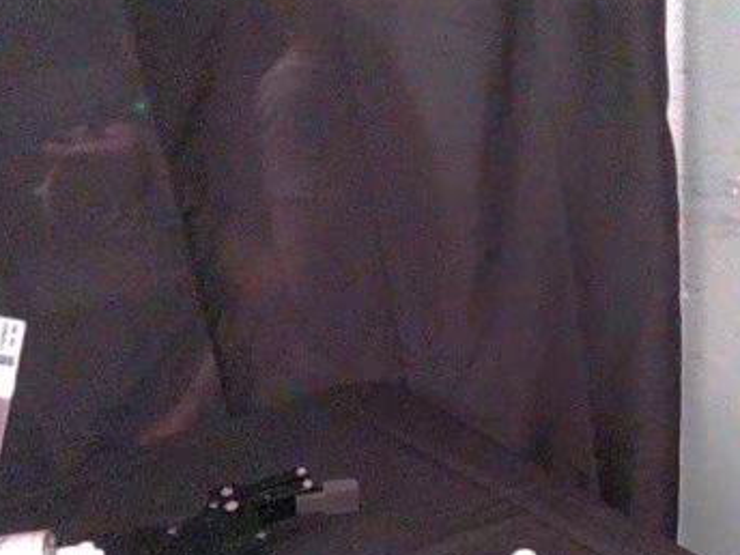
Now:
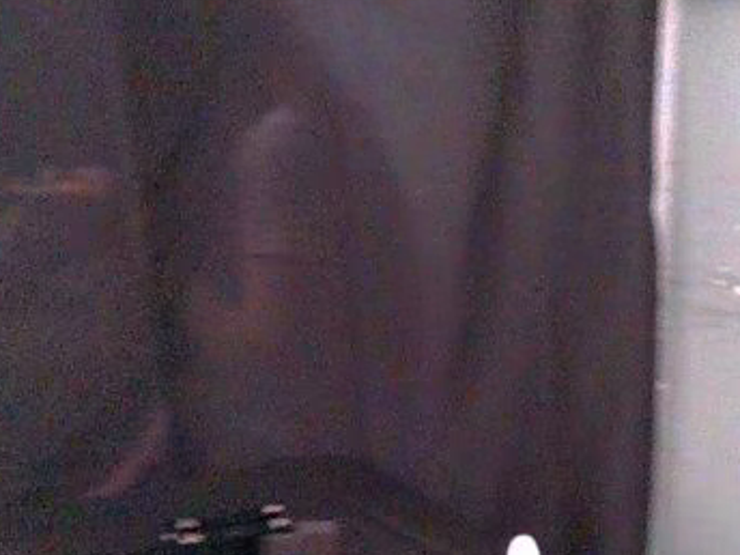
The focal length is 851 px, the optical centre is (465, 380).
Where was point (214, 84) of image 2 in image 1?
[222, 37]
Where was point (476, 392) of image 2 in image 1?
[503, 312]
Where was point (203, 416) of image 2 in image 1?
[246, 354]
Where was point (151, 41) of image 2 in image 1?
[157, 1]
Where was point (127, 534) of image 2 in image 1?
[188, 472]
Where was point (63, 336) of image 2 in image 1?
[109, 293]
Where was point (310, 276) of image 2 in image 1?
[334, 214]
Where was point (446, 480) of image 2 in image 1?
[480, 397]
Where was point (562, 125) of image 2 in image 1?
[571, 42]
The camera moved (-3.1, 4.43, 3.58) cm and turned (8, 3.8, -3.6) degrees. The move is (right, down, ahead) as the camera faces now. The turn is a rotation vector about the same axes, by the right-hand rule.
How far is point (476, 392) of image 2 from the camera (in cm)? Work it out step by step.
Match in image 1: (503, 312)
Lens distortion: small
With the camera's turn undone = (503, 312) rotated by (-8, -3.8, 3.6) degrees = (447, 432)
Parallax in y = 432 - 392 = 40 px
Pixels from centre = 432 - 380 = 52 px
Depth = (focal length * move down - pixels from centre * move ahead) / parallax = (851 * 4.43 - 52 * 3.58) / 40 = (3769.93 - 186.16) / 40 = 3583.77 / 40 = 89.6 cm
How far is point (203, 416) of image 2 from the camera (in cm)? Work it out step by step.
Match in image 1: (246, 354)
Lens distortion: small
With the camera's turn undone = (246, 354) rotated by (-8, -3.8, 3.6) degrees = (182, 458)
Parallax in y = 458 - 416 = 42 px
Pixels from centre = 458 - 380 = 78 px
Depth = (focal length * move down - pixels from centre * move ahead) / parallax = (851 * 4.43 - 78 * 3.58) / 42 = (3769.93 - 279.24) / 42 = 3490.69 / 42 = 83.1 cm
